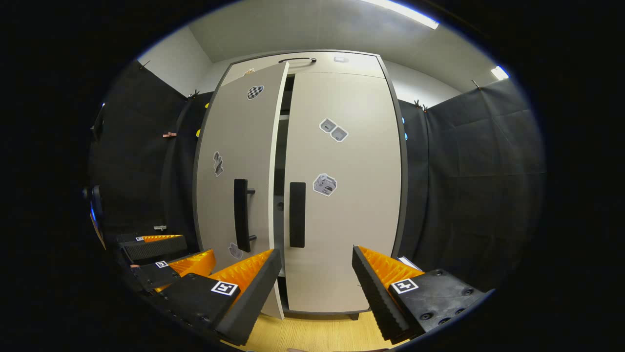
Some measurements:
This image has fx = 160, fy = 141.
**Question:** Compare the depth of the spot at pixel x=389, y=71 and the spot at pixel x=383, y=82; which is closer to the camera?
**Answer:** spot at pixel x=383, y=82

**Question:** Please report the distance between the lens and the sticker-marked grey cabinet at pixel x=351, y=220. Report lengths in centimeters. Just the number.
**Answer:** 29.1

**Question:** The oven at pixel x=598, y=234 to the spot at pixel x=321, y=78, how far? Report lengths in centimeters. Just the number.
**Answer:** no oven in this image

